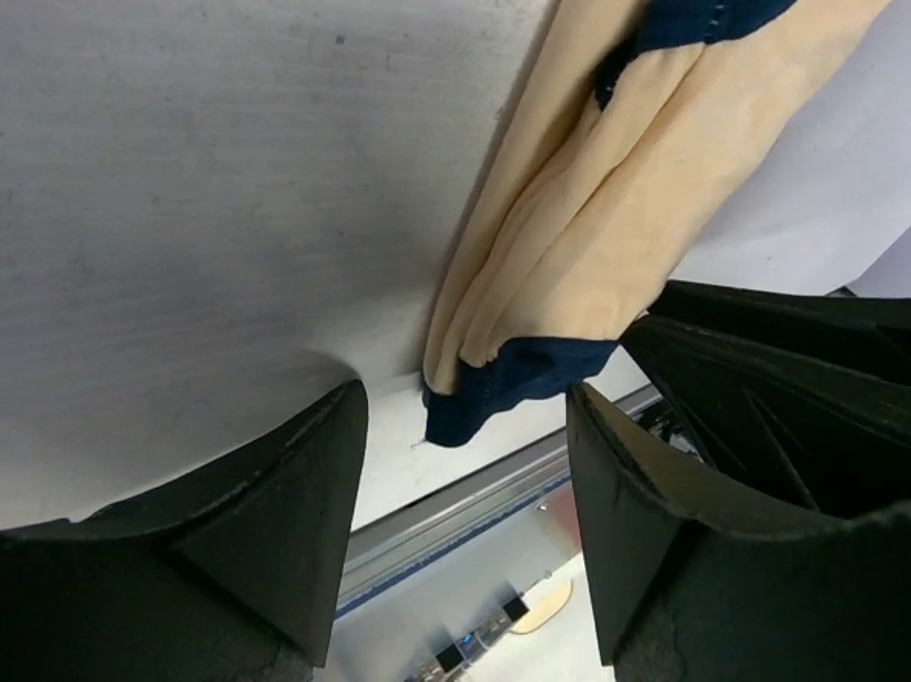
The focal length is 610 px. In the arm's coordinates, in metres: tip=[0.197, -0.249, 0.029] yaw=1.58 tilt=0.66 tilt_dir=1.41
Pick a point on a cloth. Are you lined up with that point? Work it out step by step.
Cloth: pixel (652, 104)
Spot straight below the gripper: (446, 366)
Offset right in the image: about 0.043 m
Offset up in the image: about 0.066 m
Image right, in the arm's axes = (cos(yaw), sin(yaw)) = (cos(1.58), sin(1.58)) = (-0.009, 1.000)
Image up, in the arm's axes = (-sin(yaw), cos(yaw)) = (-1.000, -0.009)
Move = offset right * image right + offset up * image up = 0.043 * (-0.009, 1.000) + 0.066 * (-1.000, -0.009) = (-0.066, 0.042) m
Goal = tip + move = (0.197, -0.249) + (-0.066, 0.042) = (0.131, -0.207) m
Distance to move = sqrt((-0.066)^2 + 0.042^2) = 0.078 m
Lined up (within 0.02 m)? 0.078 >= 0.02, so no
